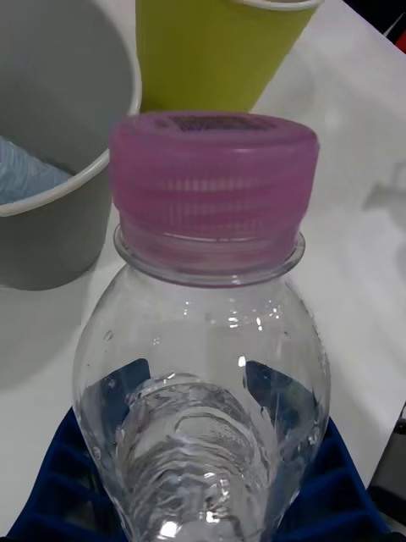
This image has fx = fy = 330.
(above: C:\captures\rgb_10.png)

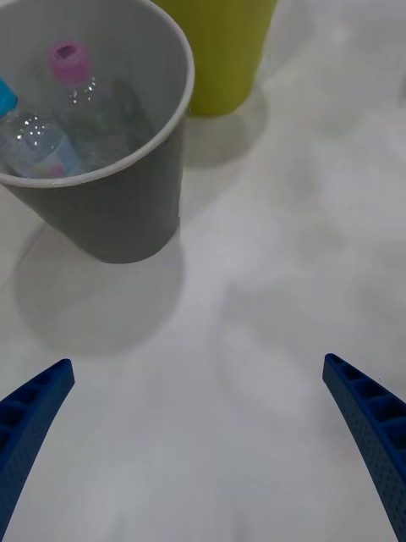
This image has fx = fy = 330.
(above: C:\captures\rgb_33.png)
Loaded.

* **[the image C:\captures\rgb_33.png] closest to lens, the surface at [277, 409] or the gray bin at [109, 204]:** the gray bin at [109, 204]
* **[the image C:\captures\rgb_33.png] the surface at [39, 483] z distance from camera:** 37cm
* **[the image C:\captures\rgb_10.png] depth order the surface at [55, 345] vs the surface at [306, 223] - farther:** the surface at [306, 223]
